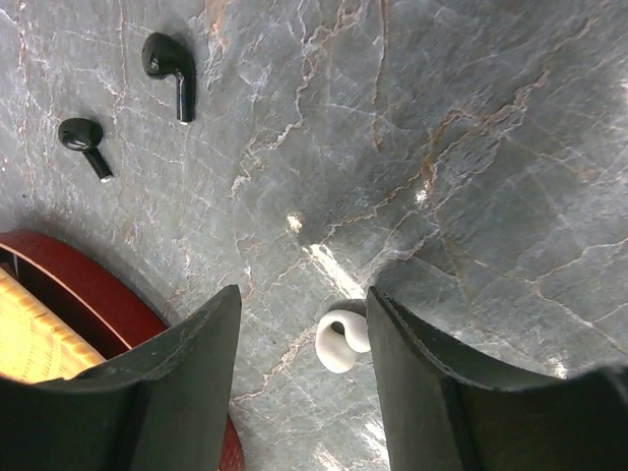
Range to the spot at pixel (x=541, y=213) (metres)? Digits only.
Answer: 0.110
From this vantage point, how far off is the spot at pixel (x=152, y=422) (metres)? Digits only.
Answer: 0.064
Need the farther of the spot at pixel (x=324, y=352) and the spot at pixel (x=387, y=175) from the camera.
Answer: spot at pixel (x=324, y=352)
